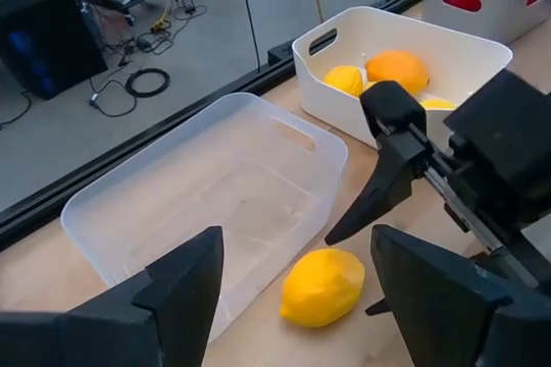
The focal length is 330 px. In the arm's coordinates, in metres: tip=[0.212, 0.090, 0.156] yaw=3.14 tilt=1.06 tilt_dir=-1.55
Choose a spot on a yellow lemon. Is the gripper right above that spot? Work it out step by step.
Yellow lemon: pixel (324, 280)
Going straight down, the gripper lands at: (288, 365)
Offset right in the picture ≈ 0.027 m
Offset up in the picture ≈ 0.046 m
Picture right, in the arm's axes = (cos(yaw), sin(yaw)) = (cos(3.14), sin(3.14)) = (-1.000, 0.002)
Picture up, in the arm's axes = (-sin(yaw), cos(yaw)) = (-0.002, -1.000)
Move = offset right × picture right + offset up × picture up = 0.027 × (-1.000, 0.002) + 0.046 × (-0.002, -1.000) = (-0.027, -0.046) m
Goal = tip + move = (0.212, 0.090) + (-0.027, -0.046) = (0.185, 0.044) m
Length of the move = √((-0.027)² + (-0.046)²) = 0.053 m
Lined up (within 0.02 m)? 0.053 ≥ 0.02, so no
